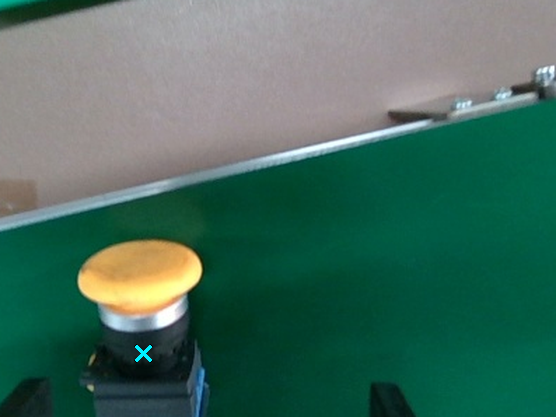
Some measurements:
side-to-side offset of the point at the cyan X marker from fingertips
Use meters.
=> left 0.023
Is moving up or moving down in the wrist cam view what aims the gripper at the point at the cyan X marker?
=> up
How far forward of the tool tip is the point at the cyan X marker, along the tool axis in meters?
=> 0.009
